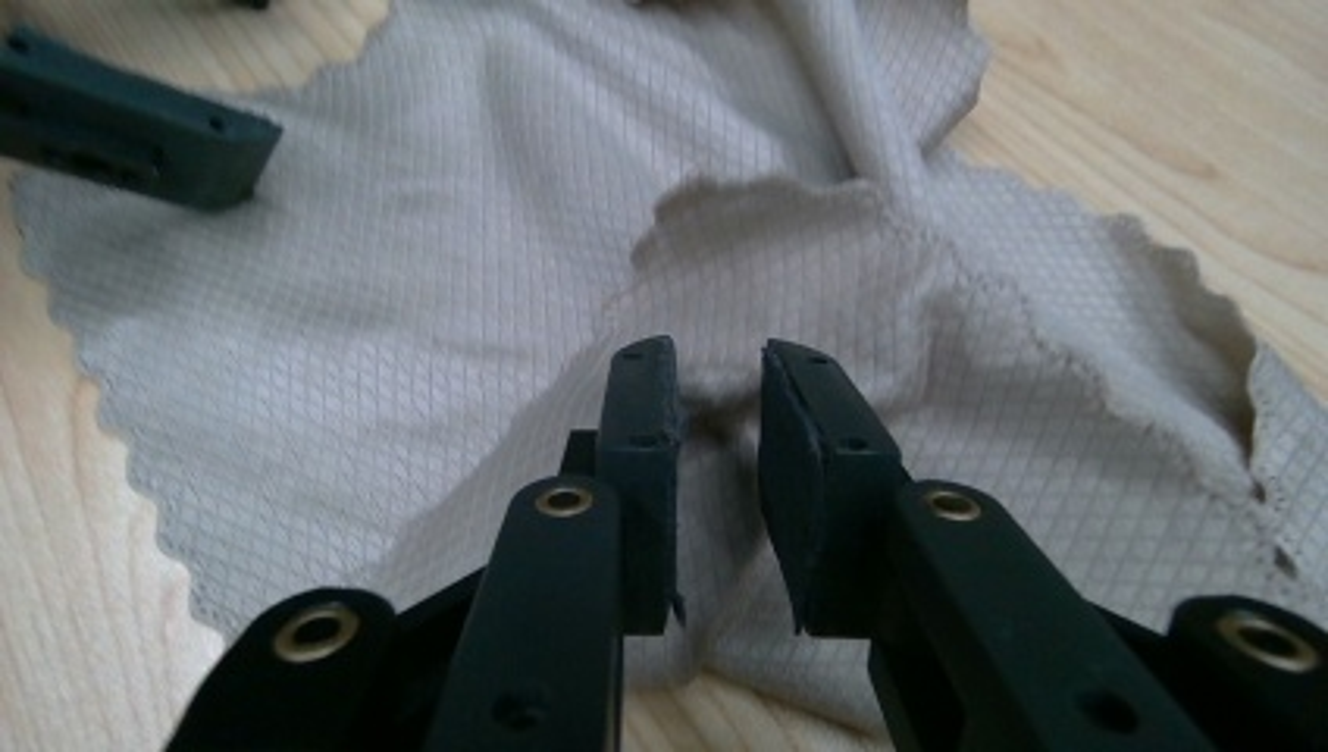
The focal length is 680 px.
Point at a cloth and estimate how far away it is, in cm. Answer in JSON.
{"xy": [584, 177], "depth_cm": 15.1}
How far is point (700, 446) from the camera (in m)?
0.107
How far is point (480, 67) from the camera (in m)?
0.163
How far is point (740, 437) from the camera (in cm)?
10.9
